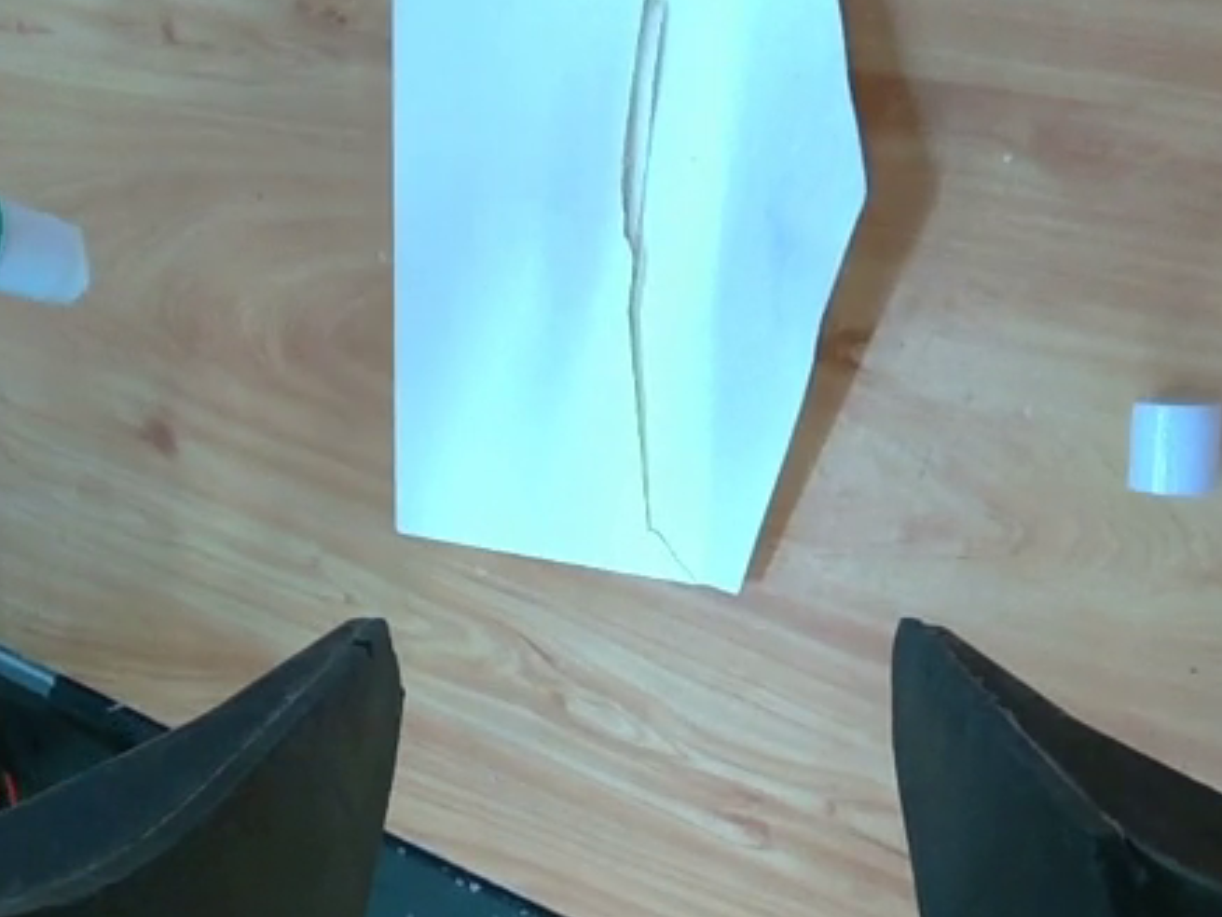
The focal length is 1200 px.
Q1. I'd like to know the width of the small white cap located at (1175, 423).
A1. About 0.019 m across.

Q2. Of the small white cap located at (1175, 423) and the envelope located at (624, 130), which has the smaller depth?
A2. Pretty sure it's the small white cap.

